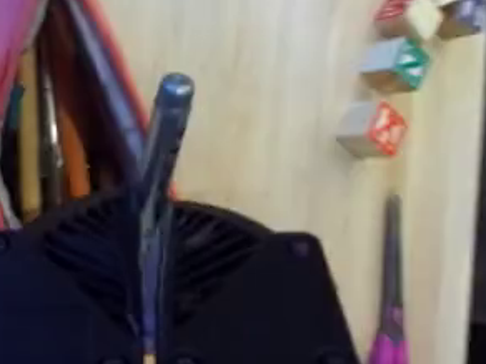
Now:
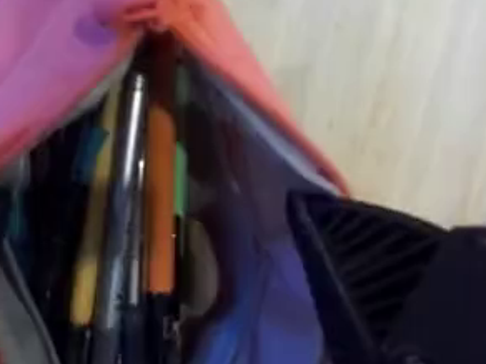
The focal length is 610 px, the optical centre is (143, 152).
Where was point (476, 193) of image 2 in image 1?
[327, 110]
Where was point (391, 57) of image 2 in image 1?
[243, 8]
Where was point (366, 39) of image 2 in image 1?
out of view
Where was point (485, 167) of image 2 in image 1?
[330, 88]
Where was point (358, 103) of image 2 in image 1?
[222, 48]
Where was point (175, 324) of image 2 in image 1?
hidden
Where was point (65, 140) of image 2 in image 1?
out of view
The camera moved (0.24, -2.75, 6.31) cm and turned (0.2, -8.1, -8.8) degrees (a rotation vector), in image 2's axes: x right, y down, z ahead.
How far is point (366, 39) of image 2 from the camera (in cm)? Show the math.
Same point in image 1: out of view, so can't triangulate
Depth by eye ≈ 31.8 cm
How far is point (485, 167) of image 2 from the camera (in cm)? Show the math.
Same point in image 1: (330, 88)
Lens distortion: small
With the camera's turn undone = (330, 88) rotated by (-0.2, 8.1, 8.8) degrees = (437, 124)
Parallax in x = 437 - 485 = -48 px
Pixels from centre = 437 - 143 = 294 px
Depth = (focal length × move right - pixels from centre × move ahead) / parallax = (610 × 0.24 - 294 × 6.31) / (-48) = (146.4 - 1855.14) / (-48) = -1708.74 / (-48) = 35.6 cm
